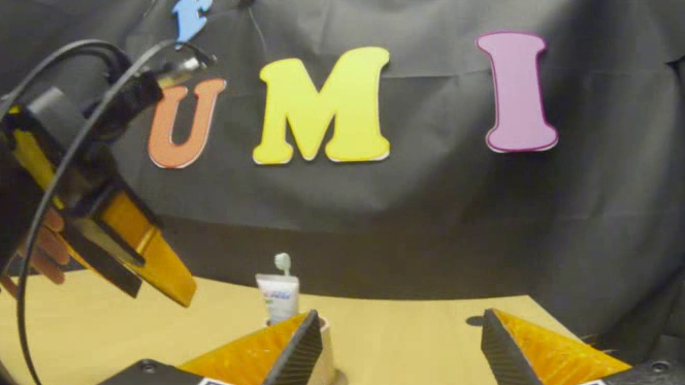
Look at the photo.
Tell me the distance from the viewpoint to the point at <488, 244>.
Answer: 0.651 m
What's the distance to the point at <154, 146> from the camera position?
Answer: 1.011 m
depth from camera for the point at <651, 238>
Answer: 0.491 m
